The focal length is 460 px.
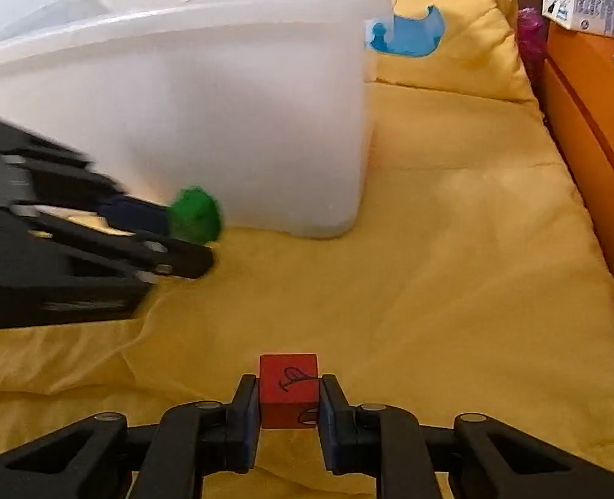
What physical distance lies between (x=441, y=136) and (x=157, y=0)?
0.249m

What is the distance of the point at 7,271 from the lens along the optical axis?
4.39 inches

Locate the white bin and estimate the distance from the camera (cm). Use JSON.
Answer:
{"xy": [231, 112], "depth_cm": 20.8}

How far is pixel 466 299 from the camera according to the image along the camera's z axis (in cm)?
20.5

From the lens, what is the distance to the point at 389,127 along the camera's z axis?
1.108 feet

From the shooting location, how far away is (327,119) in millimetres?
202

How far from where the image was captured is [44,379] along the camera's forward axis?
0.623 ft

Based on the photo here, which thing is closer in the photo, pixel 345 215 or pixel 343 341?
pixel 343 341

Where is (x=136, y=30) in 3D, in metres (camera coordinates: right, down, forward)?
(-0.071, -0.095, 0.170)

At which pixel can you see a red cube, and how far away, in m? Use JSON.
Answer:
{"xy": [288, 389], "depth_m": 0.130}

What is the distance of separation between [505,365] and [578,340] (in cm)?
4.2

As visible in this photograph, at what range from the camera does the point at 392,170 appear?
0.298m

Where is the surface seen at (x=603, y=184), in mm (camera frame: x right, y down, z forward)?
(192, -45, 249)

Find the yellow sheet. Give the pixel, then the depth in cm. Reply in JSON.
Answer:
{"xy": [447, 297], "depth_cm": 20.7}

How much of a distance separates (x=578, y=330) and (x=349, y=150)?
14.2cm

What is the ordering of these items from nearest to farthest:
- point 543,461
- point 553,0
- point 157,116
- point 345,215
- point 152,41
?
point 543,461 → point 152,41 → point 157,116 → point 345,215 → point 553,0

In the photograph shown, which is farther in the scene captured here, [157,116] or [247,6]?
[157,116]

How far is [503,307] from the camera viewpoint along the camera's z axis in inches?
7.89

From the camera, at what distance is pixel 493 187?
27.5cm

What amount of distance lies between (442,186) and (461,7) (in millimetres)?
177
